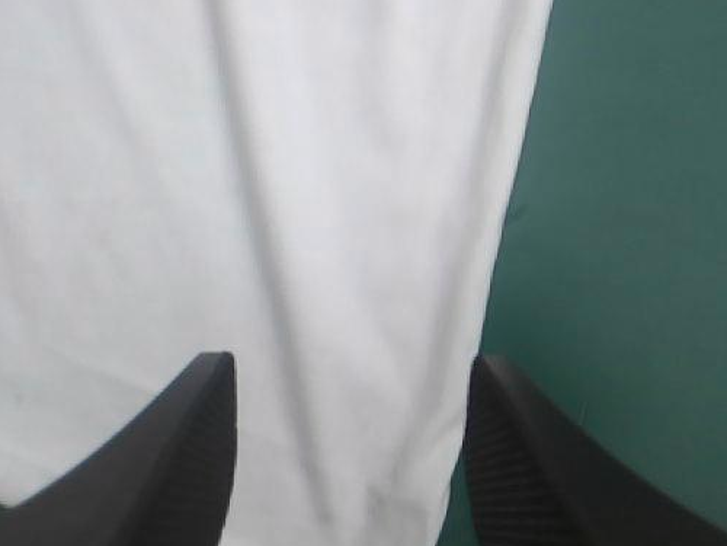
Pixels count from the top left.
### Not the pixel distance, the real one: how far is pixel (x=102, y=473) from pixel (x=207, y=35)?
Around 18.4cm.

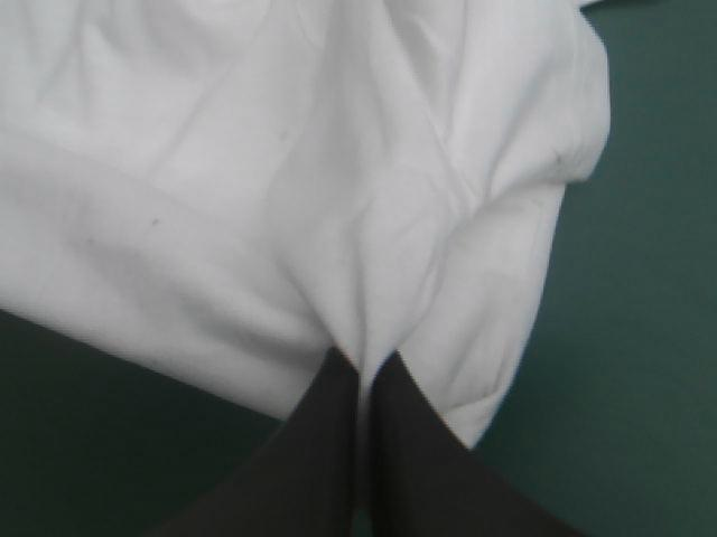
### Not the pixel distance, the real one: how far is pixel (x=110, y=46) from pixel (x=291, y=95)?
Around 6.8cm.

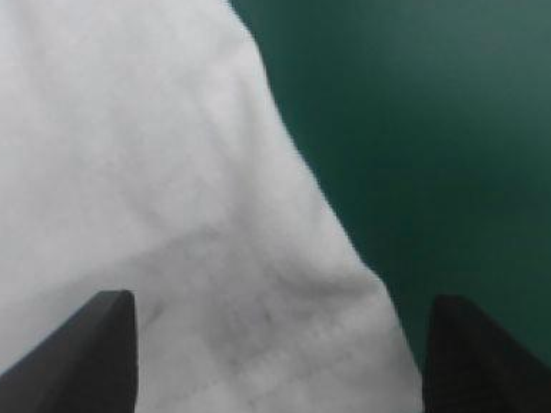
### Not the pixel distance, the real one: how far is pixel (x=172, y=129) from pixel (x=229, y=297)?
Around 3.7cm.

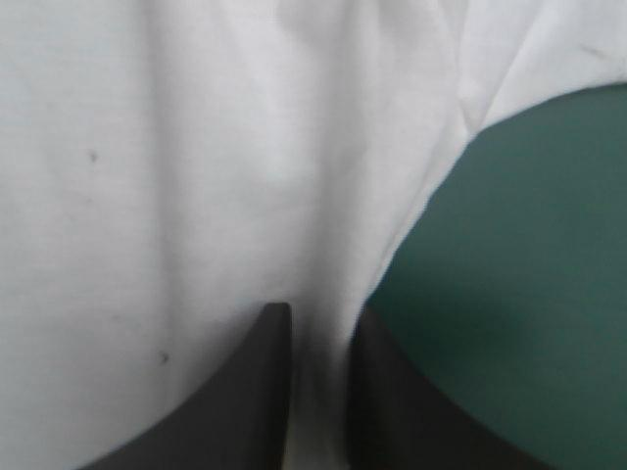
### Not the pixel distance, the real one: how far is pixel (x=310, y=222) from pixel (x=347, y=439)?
Around 5.1cm.

